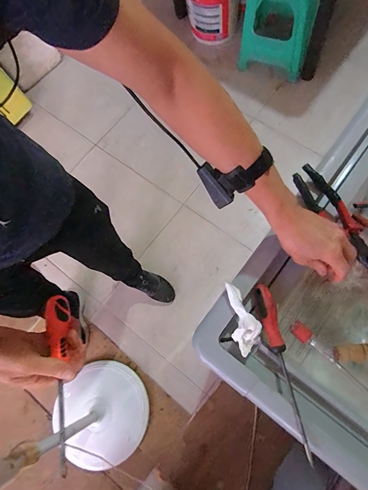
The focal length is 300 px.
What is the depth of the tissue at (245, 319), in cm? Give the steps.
Endpoints: (225, 283), (258, 341)
True size ≈ 10.5 cm
Size in the image = √((258 − 225)² + (341 − 283)²) = 67 px
Distance = focal length × true size / size in the image = 300 × 10.5 / 67 = 47.0 cm
